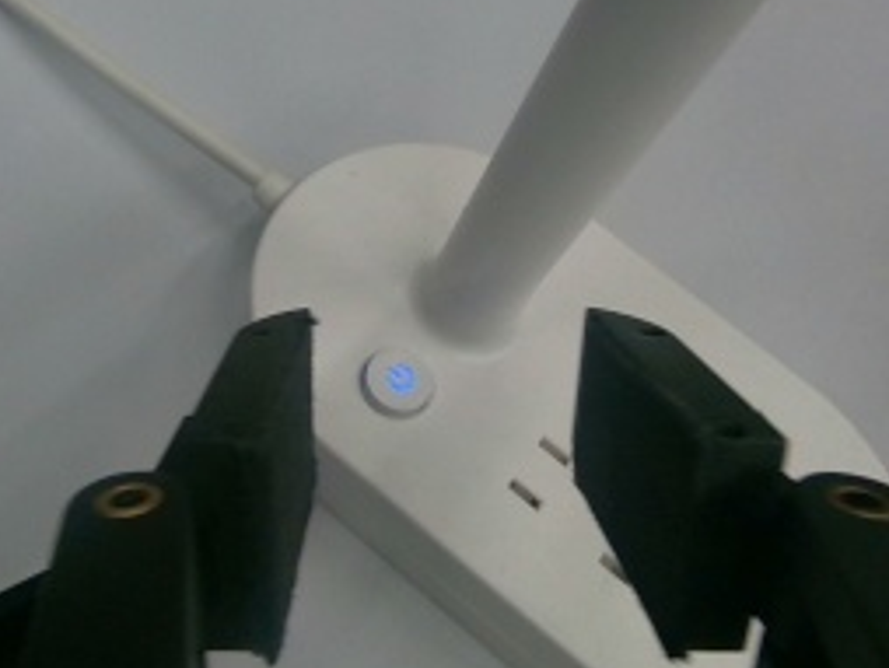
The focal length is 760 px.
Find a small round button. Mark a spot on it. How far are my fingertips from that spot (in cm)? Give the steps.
Where the fingertips would meet: at (442, 372), depth ≈ 11.4 cm
Small round button: at (397, 372), depth ≈ 16.6 cm
Forward = object depth - fingertip depth = 16.6 - 11.4 = 5.2 cm
Right of the fingertips ≈ -0.5 cm
Down from the fingertips ≈ 0.3 cm
Straight-line distance = √(forward² + right² + down²) = √(5.2² + (-0.5)² + 0.3²) = 5.2 cm
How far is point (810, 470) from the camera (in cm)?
18.1
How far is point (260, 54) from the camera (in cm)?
24.6
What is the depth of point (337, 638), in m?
0.168
